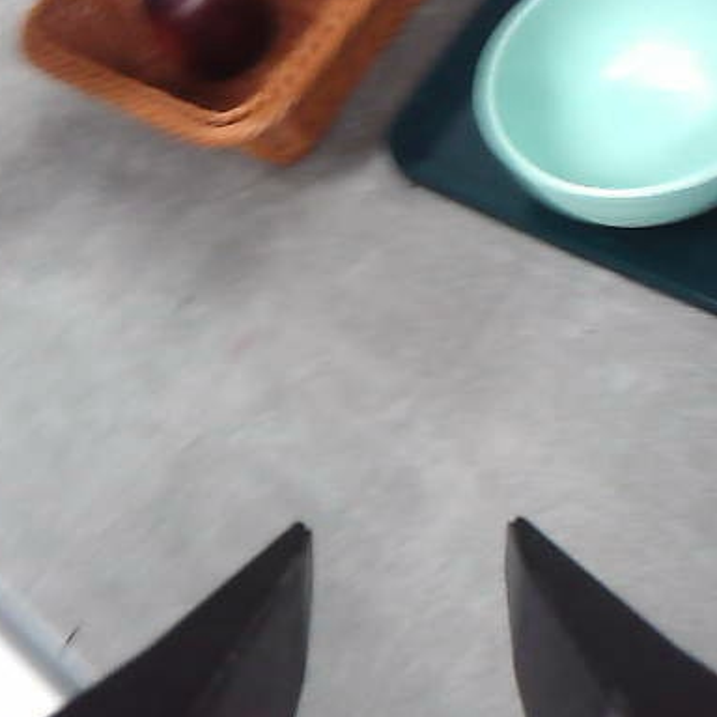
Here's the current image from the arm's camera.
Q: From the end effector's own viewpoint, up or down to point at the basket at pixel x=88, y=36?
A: Up
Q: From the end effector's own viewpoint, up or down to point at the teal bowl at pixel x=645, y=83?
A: Up
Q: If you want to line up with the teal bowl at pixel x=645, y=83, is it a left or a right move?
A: Right
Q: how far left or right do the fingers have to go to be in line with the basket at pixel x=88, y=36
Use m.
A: Left 0.176 m
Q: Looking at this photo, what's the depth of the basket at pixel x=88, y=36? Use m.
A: 0.470 m
